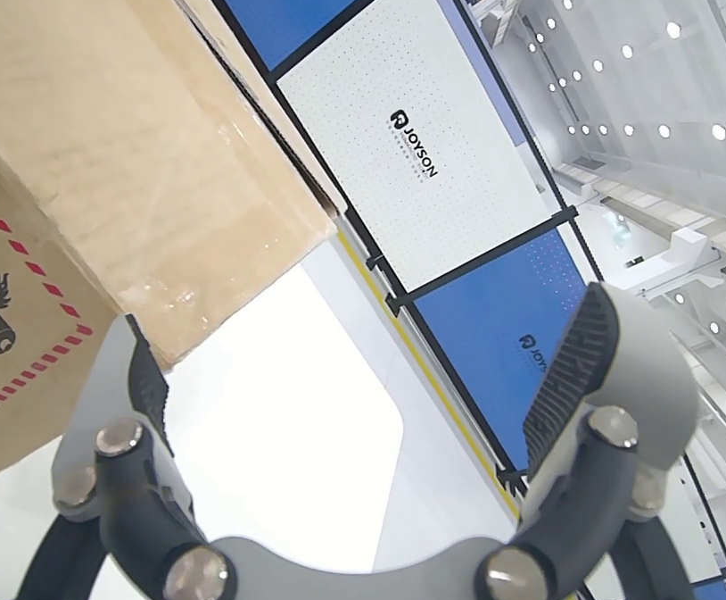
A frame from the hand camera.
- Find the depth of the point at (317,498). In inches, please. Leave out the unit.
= 16.5
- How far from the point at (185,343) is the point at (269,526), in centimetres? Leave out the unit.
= 27.0
